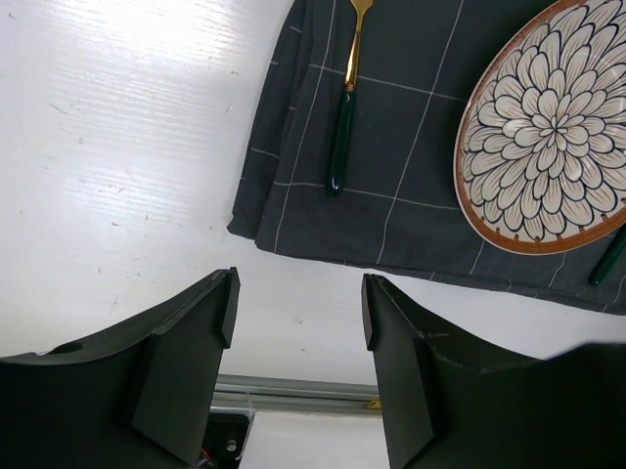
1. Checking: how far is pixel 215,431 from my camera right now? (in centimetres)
43.7 cm
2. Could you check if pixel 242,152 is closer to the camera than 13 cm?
no
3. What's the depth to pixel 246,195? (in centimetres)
30.7 cm
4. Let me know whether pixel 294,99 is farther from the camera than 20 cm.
yes
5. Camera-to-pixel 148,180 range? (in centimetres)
29.7 cm
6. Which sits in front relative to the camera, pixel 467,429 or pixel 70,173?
pixel 467,429
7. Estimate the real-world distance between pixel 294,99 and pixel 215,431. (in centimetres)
37.4 cm
